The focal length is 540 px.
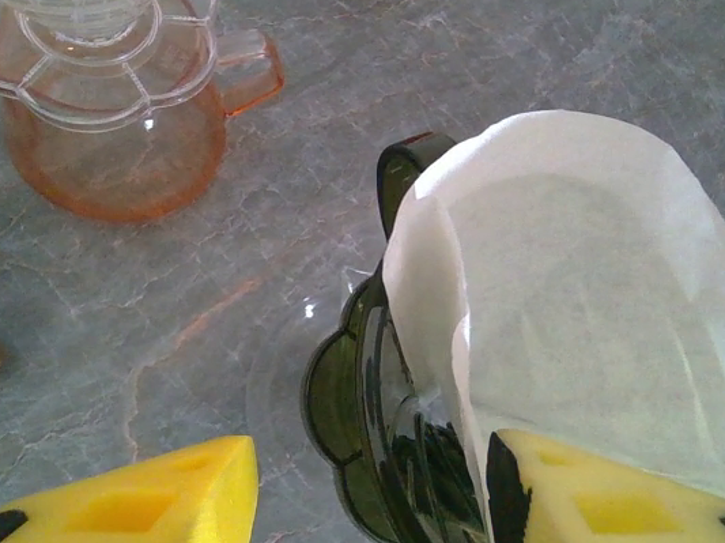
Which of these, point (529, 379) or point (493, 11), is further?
point (493, 11)

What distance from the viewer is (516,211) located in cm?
12.5

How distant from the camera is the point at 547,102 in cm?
38.3

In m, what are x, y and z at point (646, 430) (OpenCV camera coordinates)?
(0.068, 0.038, 0.128)

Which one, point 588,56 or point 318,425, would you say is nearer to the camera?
point 318,425

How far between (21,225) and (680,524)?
28.8 cm

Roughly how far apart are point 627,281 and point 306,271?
0.628 ft

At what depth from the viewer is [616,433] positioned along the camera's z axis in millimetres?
130

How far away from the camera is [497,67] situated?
377 mm

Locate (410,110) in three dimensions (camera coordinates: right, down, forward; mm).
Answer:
(31, -104, 345)

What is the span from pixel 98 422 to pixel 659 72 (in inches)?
18.49

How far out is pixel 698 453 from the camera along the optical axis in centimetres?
12.3

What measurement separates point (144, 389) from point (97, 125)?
12.8cm

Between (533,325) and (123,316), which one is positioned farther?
(123,316)

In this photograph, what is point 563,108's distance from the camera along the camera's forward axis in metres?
0.39

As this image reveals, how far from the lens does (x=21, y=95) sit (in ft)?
0.61

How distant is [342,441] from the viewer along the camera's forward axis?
16.6cm

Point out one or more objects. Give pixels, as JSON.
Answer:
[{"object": "pink glass jug", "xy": [114, 153]}]
